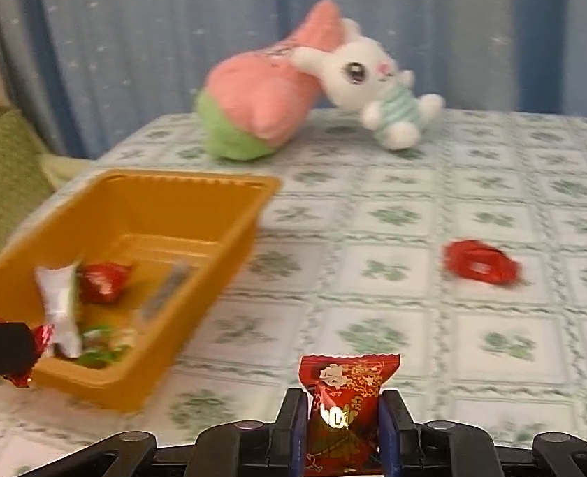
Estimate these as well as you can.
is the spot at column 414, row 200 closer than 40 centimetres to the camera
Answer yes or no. no
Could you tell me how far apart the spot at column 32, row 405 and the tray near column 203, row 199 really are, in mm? 251 millimetres
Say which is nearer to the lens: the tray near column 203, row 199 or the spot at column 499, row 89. the tray near column 203, row 199
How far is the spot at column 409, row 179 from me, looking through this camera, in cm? 58.0 centimetres
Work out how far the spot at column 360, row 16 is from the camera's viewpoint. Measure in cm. 87.9 centimetres
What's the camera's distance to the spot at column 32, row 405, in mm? 348 millimetres
